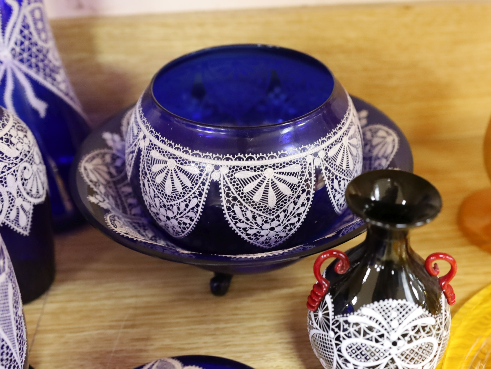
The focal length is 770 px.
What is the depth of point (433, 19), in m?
0.603
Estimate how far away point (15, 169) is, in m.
0.454
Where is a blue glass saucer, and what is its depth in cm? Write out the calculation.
Pixel: (147, 238)
Opposite edges: (77, 205), (411, 171)
Size in the image = sqrt((411 - 77)**2 + (205 - 171)**2) = 336 px
True size ~ 21.1 cm
Depth = focal length * true size / size in the image = 770 * 21.1 / 336 = 48.4 cm
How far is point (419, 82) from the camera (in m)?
0.632
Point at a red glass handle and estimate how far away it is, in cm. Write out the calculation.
Pixel: (322, 280)
Opposite edges: (308, 308), (338, 250)
Size in the image = sqrt((338 - 308)**2 + (308 - 250)**2) = 65 px
True size ~ 3.6 cm
Depth = focal length * true size / size in the image = 770 * 3.6 / 65 = 42.6 cm
